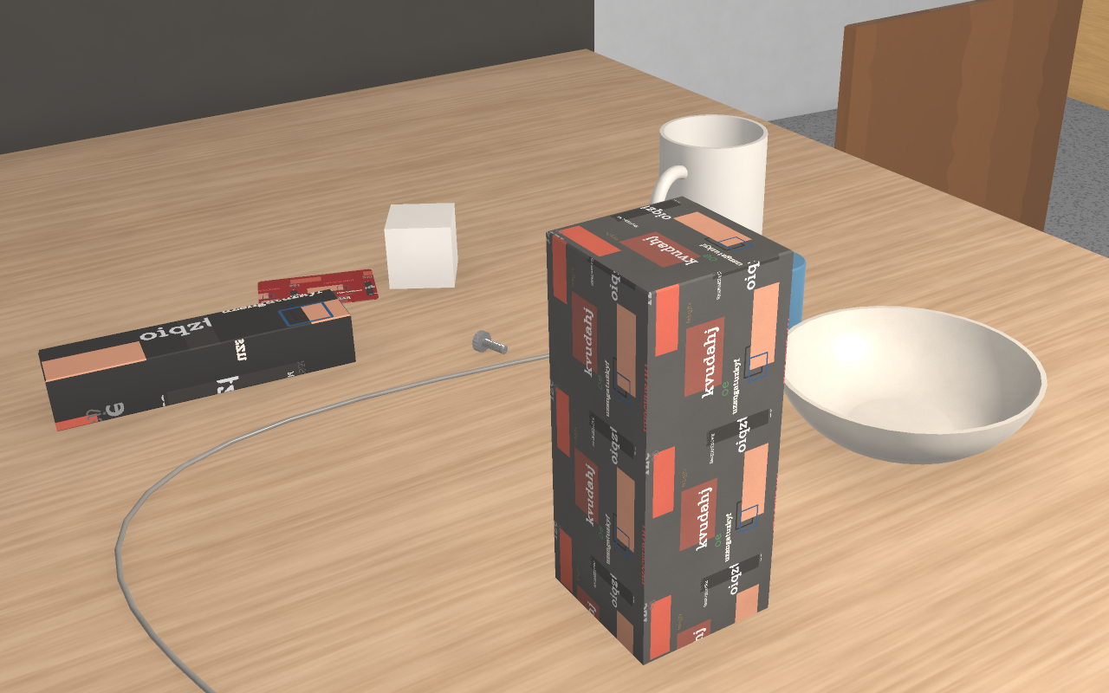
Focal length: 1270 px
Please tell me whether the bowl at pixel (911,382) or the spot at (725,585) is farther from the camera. the bowl at pixel (911,382)
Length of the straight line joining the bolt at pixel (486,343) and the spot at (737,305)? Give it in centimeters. 34.6 cm
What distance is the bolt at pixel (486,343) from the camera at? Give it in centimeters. 84.2 cm
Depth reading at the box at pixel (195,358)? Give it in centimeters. 79.0 cm
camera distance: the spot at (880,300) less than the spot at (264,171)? yes
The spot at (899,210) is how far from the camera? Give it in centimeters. 105.5 cm
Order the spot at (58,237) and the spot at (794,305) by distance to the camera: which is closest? the spot at (794,305)
